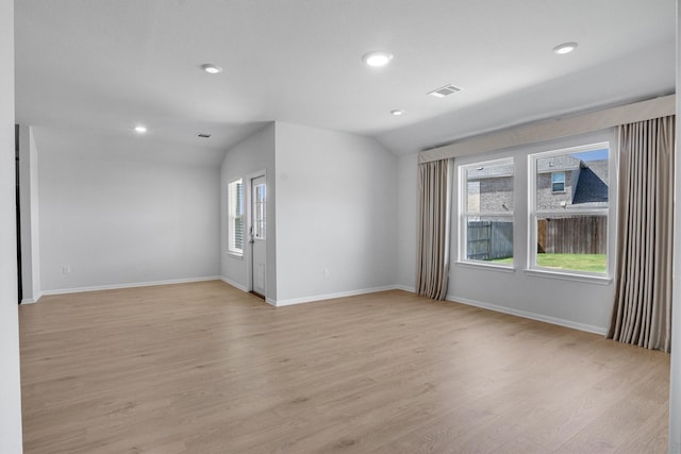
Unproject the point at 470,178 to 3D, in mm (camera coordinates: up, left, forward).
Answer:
(734, -1955, 5215)

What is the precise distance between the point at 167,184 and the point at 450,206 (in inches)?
212

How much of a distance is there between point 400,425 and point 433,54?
281cm

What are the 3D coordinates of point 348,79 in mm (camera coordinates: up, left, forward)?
(1468, -79, 3451)

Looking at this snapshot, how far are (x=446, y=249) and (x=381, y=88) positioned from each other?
8.84 ft

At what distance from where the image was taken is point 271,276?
5.09 m

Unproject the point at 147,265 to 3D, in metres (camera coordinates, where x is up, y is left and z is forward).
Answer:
(-0.74, 3.73, 6.72)

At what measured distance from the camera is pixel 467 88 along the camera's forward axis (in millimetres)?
3691

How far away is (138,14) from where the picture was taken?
2340 millimetres

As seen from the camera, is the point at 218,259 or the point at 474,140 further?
the point at 218,259

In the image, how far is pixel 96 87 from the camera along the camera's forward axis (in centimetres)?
362

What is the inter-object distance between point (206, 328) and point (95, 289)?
3.61m

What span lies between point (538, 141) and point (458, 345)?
2.66m

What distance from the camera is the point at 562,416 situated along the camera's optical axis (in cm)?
216

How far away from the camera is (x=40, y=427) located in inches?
80.4

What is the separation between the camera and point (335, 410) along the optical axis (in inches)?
87.9

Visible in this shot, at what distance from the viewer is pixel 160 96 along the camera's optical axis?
12.7 ft

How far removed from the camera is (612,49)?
111 inches

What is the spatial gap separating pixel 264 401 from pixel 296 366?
0.58 meters

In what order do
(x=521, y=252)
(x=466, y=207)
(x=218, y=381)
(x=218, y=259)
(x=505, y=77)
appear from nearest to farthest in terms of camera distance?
(x=218, y=381) < (x=505, y=77) < (x=521, y=252) < (x=466, y=207) < (x=218, y=259)

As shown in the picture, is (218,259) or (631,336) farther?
(218,259)

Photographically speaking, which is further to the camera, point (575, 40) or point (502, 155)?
point (502, 155)

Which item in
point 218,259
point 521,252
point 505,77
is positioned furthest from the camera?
point 218,259
